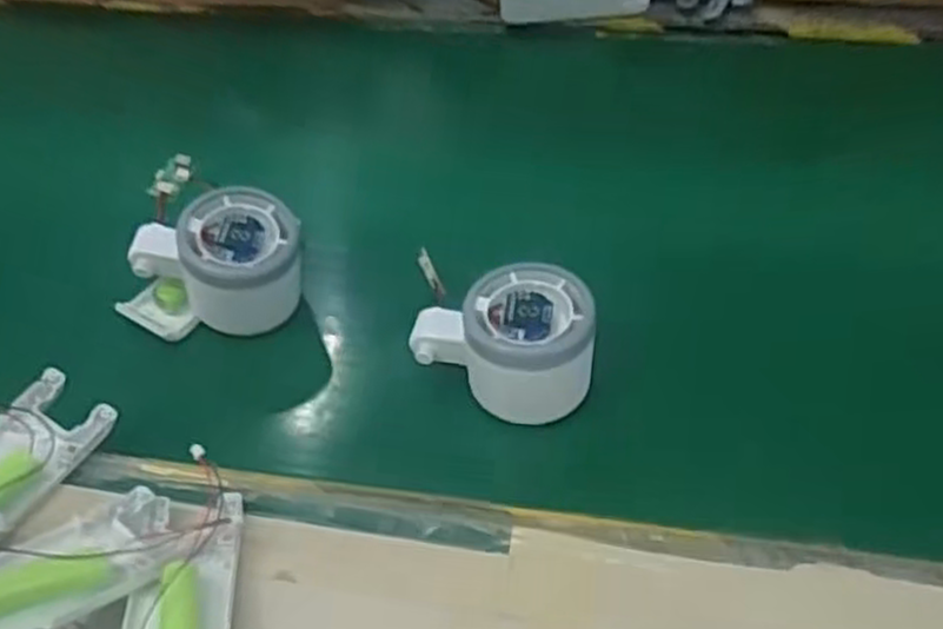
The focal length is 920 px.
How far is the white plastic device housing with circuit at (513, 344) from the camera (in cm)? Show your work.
Endpoints: (408, 344), (595, 344)
Actual size ≈ 8.7 cm
Size in the image = 595 − 408 = 187 px
Distance = focal length × actual size / size in the image = 920 × 8.7 / 187 = 42.8 cm
